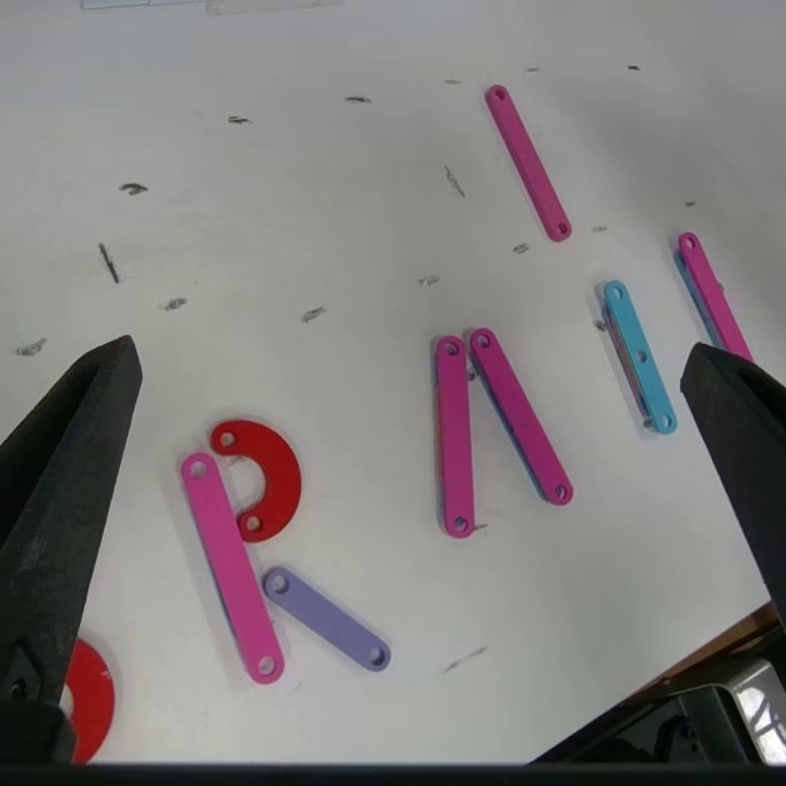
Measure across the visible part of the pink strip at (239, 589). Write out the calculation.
Real size: about 13.1 cm
Endpoints: (193, 454), (271, 682)
Apparent size = sqrt((271 - 193)^2 + (682 - 454)^2) = 241 px
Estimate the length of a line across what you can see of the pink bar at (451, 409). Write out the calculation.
Real size: about 13.1 cm
Endpoints: (448, 335), (458, 537)
Apparent size = sqrt((458 - 448)^2 + (537 - 335)^2) = 202 px
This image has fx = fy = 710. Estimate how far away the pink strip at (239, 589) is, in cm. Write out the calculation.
Depth = focal length * real size / apparent size = 710 * 13.1 / 241 = 38.6 cm
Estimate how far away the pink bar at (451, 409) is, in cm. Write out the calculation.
Depth = focal length * real size / apparent size = 710 * 13.1 / 202 = 46.0 cm
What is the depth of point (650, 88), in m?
0.602
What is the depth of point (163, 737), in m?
0.365
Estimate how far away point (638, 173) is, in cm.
57.4
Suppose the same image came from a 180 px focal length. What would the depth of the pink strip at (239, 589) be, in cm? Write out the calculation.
Depth = focal length * real size / apparent size = 180 * 13.1 / 241 = 9.8 cm
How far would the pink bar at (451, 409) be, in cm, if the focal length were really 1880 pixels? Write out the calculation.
Depth = focal length * real size / apparent size = 1880 * 13.1 / 202 = 121.9 cm
